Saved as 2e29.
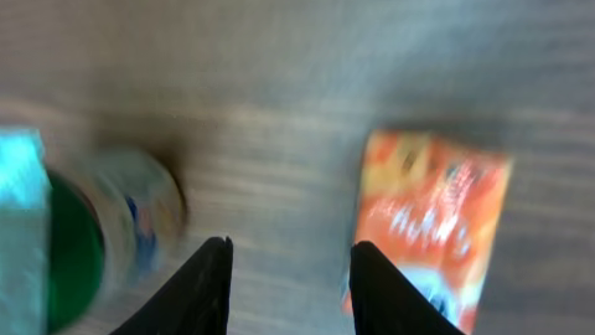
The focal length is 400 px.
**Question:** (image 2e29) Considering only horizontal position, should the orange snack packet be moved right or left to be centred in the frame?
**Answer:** left

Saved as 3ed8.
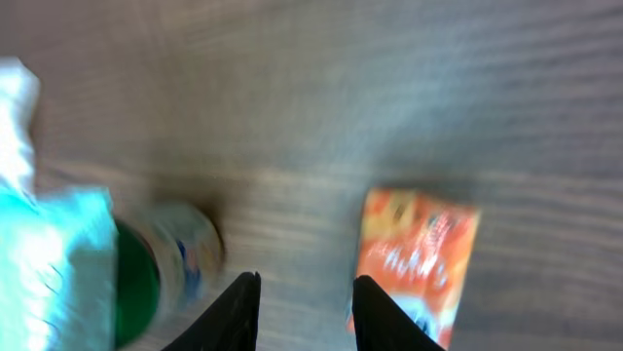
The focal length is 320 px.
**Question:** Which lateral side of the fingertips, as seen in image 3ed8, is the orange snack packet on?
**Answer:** right

